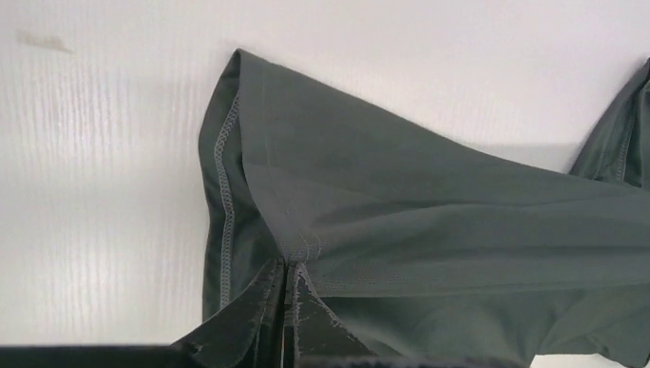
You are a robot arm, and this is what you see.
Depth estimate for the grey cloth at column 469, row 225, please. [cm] 32.7
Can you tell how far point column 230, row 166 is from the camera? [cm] 28.0
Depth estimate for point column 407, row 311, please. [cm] 34.0
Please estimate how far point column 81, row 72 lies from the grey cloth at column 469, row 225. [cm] 29.8
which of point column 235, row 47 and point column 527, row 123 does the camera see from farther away point column 527, row 123
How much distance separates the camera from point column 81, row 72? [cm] 25.3
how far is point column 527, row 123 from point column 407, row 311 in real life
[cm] 19.2
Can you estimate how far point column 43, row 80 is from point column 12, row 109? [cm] 2.6
